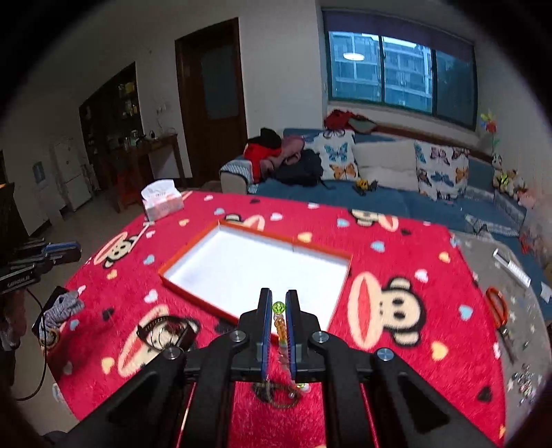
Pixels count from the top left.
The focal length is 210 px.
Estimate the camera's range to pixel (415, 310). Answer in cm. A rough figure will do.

Approximately 27 centimeters.

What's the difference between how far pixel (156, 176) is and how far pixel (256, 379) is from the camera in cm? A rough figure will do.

Approximately 265 centimeters.

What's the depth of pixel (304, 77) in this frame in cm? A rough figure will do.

Approximately 155 centimeters.

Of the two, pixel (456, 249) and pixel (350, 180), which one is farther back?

Pixel (350, 180).

